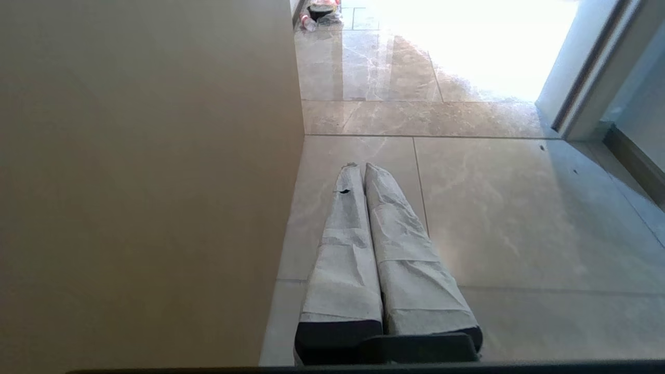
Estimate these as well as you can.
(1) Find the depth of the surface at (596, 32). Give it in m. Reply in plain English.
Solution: From where the picture was taken, the surface at (596, 32) is about 1.040m away.
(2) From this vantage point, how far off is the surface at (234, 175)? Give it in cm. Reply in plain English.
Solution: The surface at (234, 175) is at a depth of 54.7cm.
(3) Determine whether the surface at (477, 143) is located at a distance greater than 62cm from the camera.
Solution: Yes.
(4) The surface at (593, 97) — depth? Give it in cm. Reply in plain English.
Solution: Seen from the camera, the surface at (593, 97) lies at a depth of 110.1cm.
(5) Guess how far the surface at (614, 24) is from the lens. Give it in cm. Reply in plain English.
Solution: The camera is separated from the surface at (614, 24) by 98.2cm.
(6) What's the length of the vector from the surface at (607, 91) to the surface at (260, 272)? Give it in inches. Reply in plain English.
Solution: In the real scene, the surface at (607, 91) and the surface at (260, 272) are separated by 47.6in, point to point.
